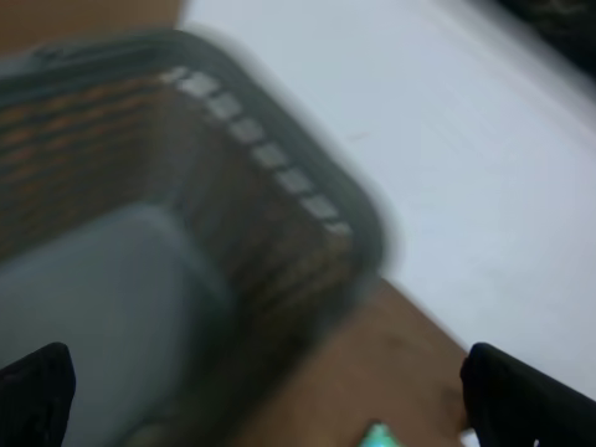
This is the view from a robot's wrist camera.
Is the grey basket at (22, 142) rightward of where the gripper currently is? no
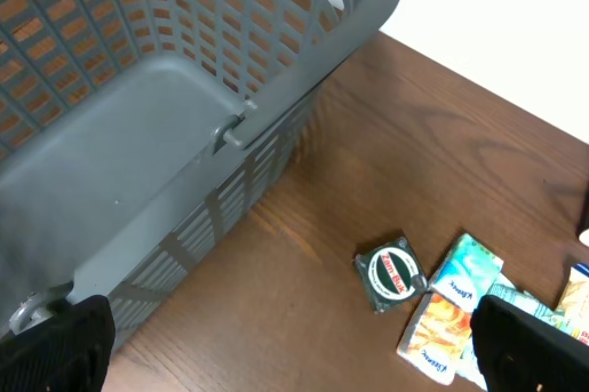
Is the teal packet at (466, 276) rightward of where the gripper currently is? yes
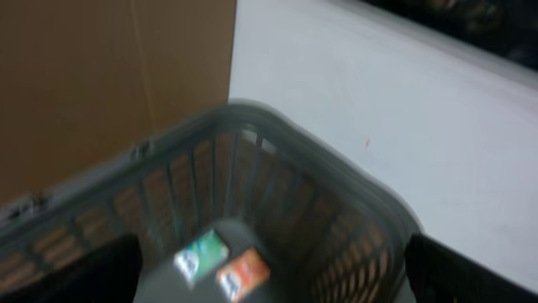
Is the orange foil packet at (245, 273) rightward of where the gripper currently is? no
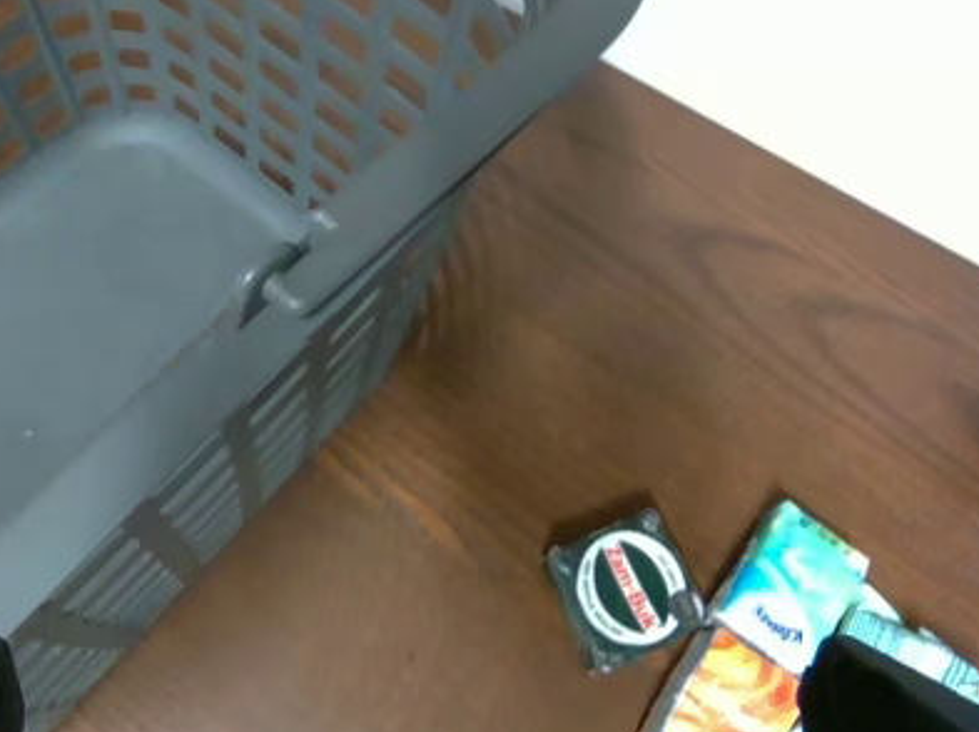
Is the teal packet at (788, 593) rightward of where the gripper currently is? yes
